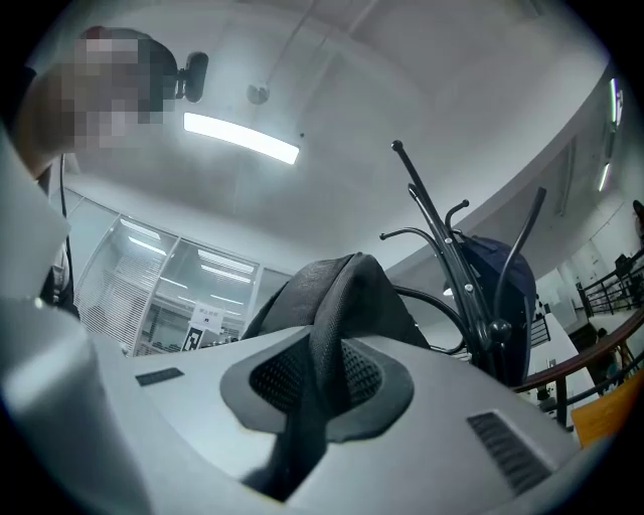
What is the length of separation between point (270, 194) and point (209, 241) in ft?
3.25

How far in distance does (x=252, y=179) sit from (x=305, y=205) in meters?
0.83

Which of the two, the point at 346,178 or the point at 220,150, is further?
the point at 346,178

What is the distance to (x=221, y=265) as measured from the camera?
1584 mm

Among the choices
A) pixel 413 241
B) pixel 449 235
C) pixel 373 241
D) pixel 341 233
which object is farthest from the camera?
pixel 341 233

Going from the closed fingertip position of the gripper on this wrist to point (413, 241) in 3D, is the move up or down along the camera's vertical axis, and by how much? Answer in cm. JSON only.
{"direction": "up", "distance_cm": 17.5}

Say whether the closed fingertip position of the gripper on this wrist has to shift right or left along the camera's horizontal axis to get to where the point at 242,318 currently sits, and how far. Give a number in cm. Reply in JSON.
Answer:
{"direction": "left", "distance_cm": 85.7}

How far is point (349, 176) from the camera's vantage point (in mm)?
2032

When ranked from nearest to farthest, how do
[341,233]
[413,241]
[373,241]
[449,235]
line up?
[449,235]
[413,241]
[373,241]
[341,233]

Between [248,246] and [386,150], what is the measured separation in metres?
2.26

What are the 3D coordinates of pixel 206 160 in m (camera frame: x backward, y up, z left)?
(-1.496, 1.215, 1.521)

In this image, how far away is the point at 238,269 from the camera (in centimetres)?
167.5

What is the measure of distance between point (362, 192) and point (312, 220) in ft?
2.91

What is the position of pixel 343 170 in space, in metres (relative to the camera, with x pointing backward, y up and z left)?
(-1.976, 1.177, -0.271)

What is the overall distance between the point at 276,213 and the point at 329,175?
939 mm

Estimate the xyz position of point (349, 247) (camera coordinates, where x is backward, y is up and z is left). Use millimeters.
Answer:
(-2369, 98, -398)

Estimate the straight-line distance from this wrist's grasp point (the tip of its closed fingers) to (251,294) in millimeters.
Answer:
1745

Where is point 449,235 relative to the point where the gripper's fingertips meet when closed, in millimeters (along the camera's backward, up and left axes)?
(-120, 86, -229)

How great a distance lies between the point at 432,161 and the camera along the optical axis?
1.34 m

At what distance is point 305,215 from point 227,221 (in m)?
1.10

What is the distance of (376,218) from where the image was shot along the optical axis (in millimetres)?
2002

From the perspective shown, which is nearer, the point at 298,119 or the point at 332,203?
the point at 298,119

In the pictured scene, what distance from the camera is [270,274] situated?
1852mm

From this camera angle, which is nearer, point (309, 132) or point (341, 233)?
point (309, 132)

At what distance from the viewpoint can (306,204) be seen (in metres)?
2.18

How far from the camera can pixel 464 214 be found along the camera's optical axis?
93.3cm

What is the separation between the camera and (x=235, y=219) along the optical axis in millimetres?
1845
